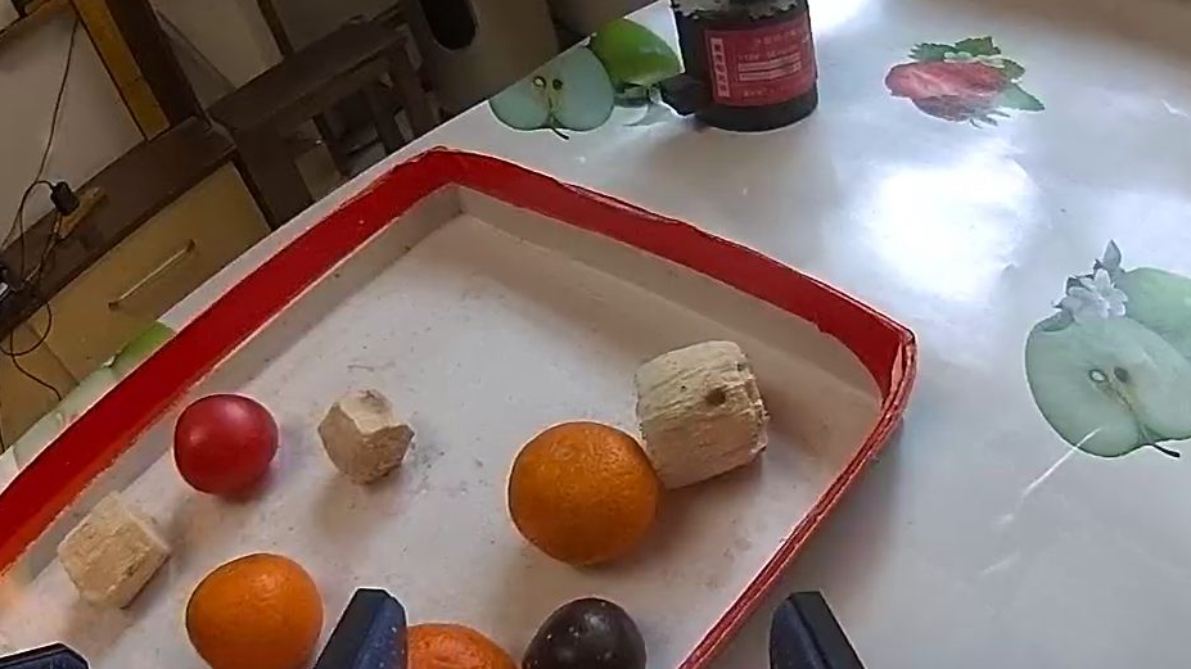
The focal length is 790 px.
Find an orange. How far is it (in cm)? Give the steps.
Location: (580, 489)
Opposite edges: (515, 458), (649, 525)
Size in pixels = √((649 − 515)² + (525 − 458)²) = 150 px
Actual size ≈ 3.5 cm
Distance from the camera = focal length × actual size ÷ size in pixels = 790 × 3.5 ÷ 150 = 18.4 cm
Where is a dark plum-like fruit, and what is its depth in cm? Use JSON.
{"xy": [587, 656], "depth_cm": 15.5}
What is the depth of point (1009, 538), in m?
0.171
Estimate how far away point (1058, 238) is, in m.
0.232
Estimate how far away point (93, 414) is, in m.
0.234
